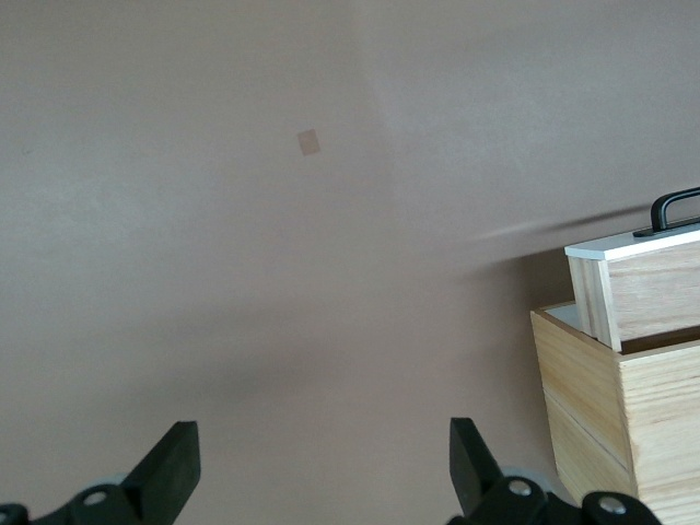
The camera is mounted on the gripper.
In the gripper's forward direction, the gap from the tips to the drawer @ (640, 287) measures 11.1 inches.
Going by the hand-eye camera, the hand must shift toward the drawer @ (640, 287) up.
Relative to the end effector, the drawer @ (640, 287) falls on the right.
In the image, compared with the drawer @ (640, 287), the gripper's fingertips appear lower.
